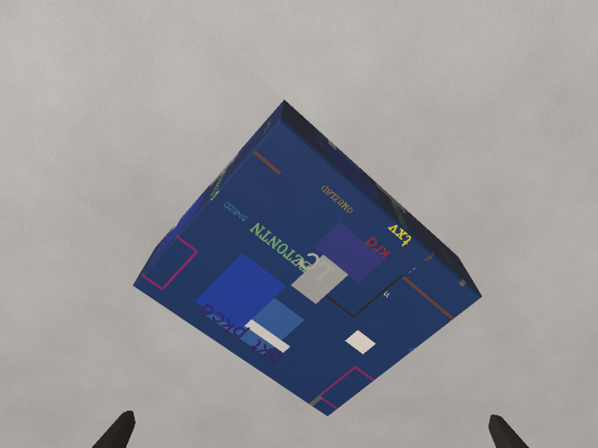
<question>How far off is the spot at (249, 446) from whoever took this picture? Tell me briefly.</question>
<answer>235 mm, roughly.</answer>
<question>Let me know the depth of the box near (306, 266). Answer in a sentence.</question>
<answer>I'd estimate 156 mm.</answer>
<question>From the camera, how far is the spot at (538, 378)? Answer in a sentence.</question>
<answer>The spot at (538, 378) sits about 214 mm away.</answer>
